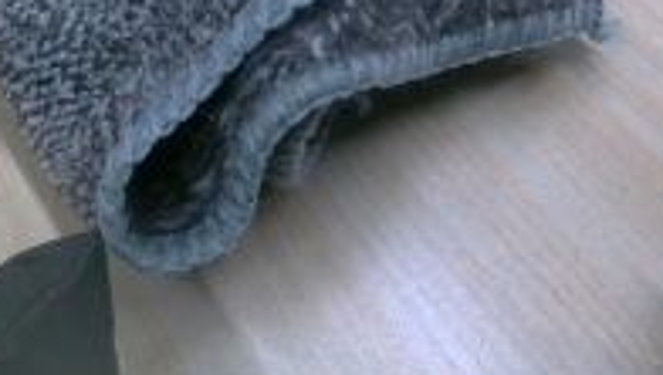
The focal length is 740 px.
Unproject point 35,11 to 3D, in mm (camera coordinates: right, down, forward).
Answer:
(-44, -26, 111)

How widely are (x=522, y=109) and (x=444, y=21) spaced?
0.029 metres

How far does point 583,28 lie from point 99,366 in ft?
0.294

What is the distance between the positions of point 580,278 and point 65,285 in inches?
2.88

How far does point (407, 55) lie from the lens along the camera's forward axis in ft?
0.330

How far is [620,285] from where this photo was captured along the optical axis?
108 millimetres

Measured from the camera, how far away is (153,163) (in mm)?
106

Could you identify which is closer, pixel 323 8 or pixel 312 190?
pixel 323 8

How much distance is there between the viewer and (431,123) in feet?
0.410

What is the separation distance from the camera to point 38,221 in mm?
116

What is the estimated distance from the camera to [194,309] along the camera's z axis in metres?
0.109

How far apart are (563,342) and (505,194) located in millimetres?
26

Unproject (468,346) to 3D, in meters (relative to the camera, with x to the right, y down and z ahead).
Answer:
(0.020, 0.023, 0.104)

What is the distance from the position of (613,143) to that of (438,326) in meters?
0.045

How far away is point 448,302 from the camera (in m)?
0.108

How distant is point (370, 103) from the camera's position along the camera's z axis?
126 mm

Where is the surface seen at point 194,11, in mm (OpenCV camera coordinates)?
(-18, -23, 97)

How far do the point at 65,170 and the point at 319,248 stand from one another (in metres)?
0.038

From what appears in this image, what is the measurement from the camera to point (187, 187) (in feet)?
0.341

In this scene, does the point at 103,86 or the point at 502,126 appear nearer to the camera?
the point at 103,86
